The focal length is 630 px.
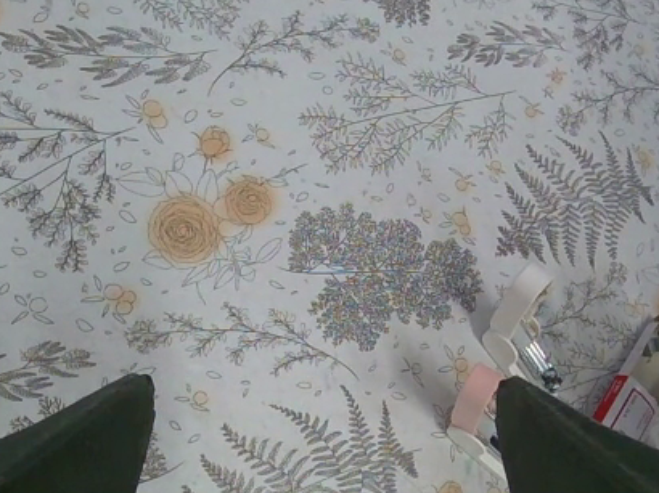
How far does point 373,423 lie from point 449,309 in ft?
0.29

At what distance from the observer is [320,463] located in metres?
0.34

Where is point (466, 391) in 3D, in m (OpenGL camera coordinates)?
(0.071, -0.074, -0.315)

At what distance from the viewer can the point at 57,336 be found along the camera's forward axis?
0.31 metres

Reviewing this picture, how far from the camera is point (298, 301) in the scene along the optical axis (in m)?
0.36

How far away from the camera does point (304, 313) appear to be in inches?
14.20

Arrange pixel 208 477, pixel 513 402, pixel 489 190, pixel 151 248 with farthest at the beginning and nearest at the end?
pixel 489 190 > pixel 151 248 > pixel 208 477 > pixel 513 402

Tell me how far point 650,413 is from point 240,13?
372mm

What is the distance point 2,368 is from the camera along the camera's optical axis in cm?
30.1

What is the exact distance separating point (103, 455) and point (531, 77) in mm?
432

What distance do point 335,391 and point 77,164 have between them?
0.19m

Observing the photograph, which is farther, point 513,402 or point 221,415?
point 221,415

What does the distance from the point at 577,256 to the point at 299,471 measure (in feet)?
0.82

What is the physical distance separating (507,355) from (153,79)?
0.27 meters

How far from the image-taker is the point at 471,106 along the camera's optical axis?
44.1 centimetres

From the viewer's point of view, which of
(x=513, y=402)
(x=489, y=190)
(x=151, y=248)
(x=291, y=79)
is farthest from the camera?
(x=489, y=190)

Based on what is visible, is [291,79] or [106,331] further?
[291,79]

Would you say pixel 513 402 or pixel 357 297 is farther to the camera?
pixel 357 297

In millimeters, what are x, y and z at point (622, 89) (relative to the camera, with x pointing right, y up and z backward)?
(231, 123, -499)

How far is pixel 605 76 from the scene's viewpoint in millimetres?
496

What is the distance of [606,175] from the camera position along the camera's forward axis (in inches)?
18.55

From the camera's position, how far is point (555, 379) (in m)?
0.39

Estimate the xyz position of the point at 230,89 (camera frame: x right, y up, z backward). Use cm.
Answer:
(-5.9, 9.2, -38.1)
